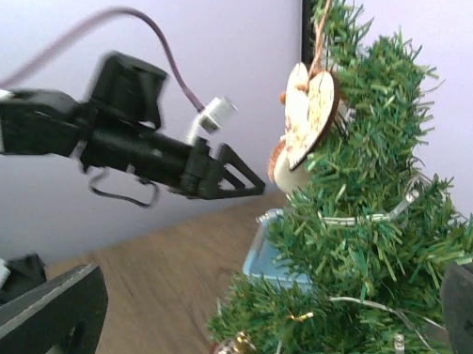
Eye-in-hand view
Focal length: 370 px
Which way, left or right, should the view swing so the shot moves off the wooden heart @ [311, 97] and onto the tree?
right
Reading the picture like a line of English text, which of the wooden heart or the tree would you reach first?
the wooden heart
